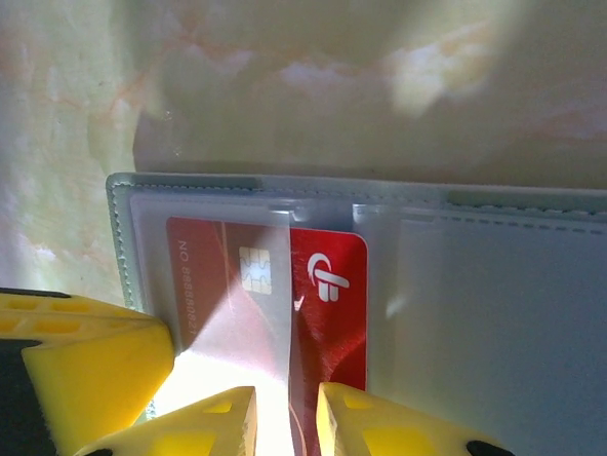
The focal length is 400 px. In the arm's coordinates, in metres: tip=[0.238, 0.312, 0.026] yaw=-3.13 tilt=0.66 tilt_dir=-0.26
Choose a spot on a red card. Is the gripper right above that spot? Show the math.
Red card: pixel (330, 298)
Where the gripper would land: (304, 390)
Offset right in the image ≈ 0.007 m
Offset up in the image ≈ 0.026 m
Image right, in the arm's axes = (cos(yaw), sin(yaw)) = (cos(-3.13), sin(-3.13)) = (-1.000, -0.012)
Image up, in the arm's axes = (-sin(yaw), cos(yaw)) = (0.012, -1.000)
Move = offset right × image right + offset up × image up = 0.007 × (-1.000, -0.012) + 0.026 × (0.012, -1.000) = (-0.007, -0.026) m
New position = tip + move = (0.238, 0.312) + (-0.007, -0.026) = (0.231, 0.286) m
Distance to move = √((-0.007)² + (-0.026)²) = 0.027 m
Lined up (within 0.02 m)? 0.027 ≥ 0.02, so no
